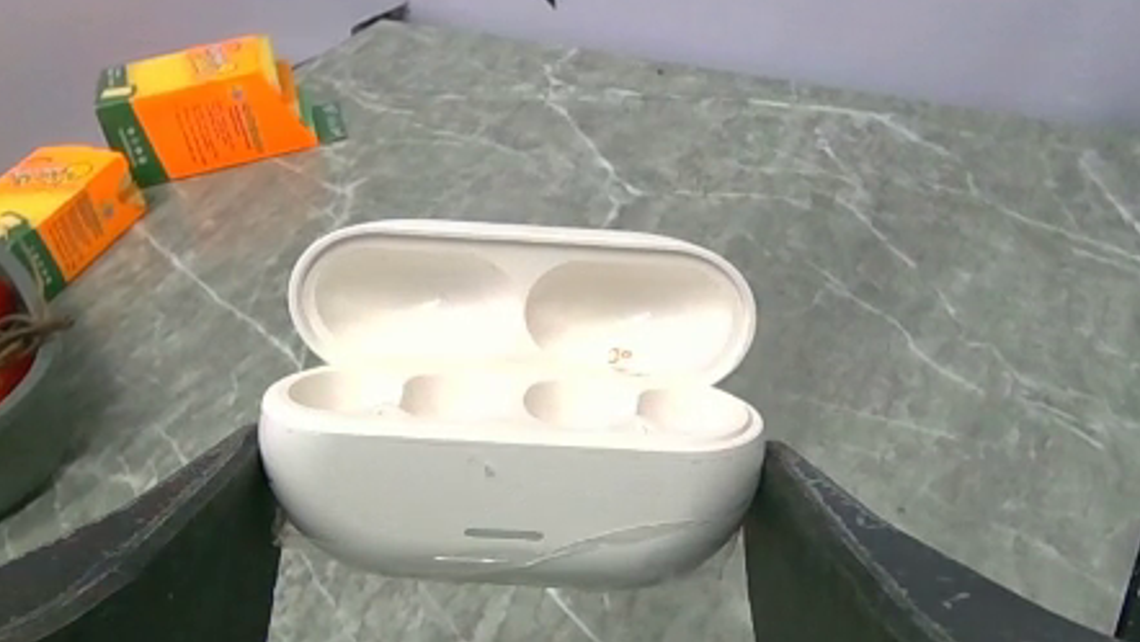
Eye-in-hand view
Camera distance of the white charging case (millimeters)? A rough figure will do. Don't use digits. One hundred thirty-five millimetres.
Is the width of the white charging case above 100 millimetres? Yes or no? No.
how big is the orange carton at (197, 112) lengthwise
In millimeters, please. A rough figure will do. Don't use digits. One hundred thirty-three millimetres.
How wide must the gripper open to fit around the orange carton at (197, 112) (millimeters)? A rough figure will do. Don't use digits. Eighty-eight millimetres.
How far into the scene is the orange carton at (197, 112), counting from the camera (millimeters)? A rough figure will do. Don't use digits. Seven hundred eight millimetres.
